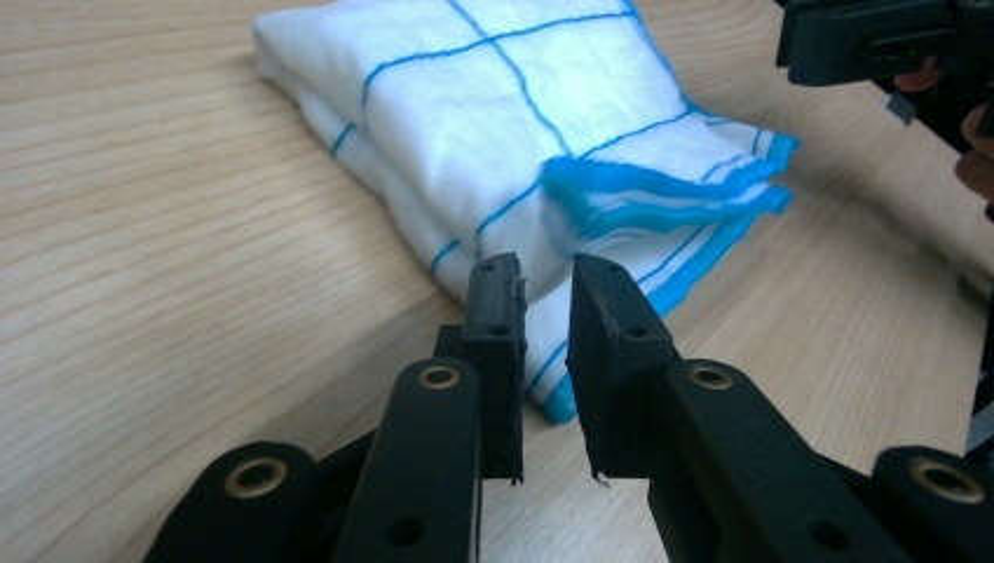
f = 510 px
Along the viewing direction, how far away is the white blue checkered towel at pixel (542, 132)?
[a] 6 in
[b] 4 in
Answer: a
